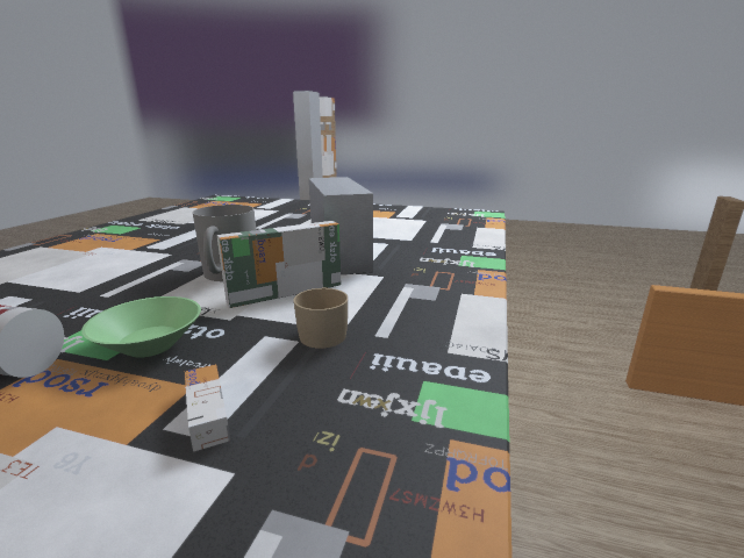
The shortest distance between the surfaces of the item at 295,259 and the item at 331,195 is 0.02 m.
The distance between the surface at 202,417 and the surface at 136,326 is 0.19 m.
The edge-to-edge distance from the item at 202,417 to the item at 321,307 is 0.09 m.
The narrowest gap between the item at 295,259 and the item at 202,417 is 0.15 m.
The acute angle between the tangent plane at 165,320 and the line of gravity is 47 deg.
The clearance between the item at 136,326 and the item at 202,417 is 0.05 m.
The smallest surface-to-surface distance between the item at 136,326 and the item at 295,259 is 0.05 m.
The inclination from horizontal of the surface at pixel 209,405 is 0 deg.
